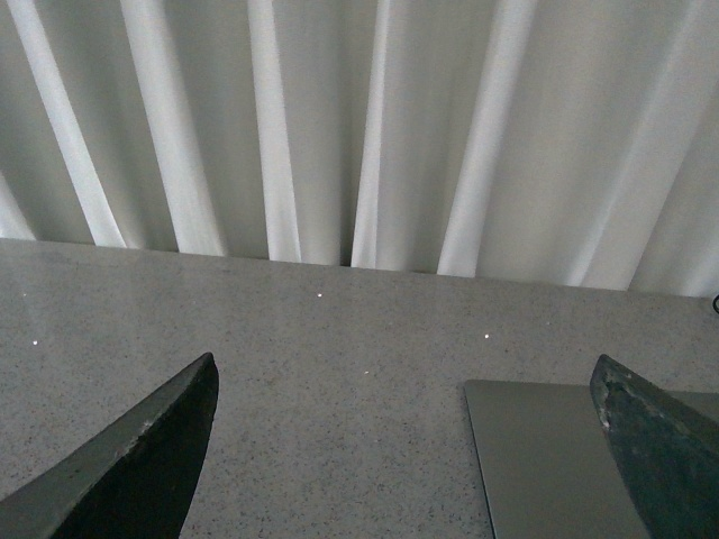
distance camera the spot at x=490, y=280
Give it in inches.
26.1
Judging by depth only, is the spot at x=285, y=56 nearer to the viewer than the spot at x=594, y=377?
No.
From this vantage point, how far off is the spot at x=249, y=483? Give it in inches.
14.6
